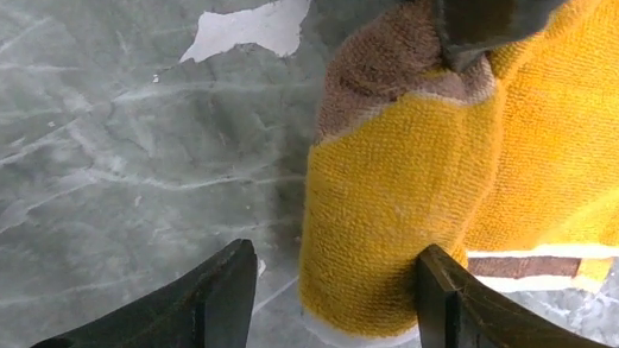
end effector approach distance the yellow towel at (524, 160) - 1.4in
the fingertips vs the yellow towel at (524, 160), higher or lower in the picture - lower
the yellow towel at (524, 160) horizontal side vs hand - right
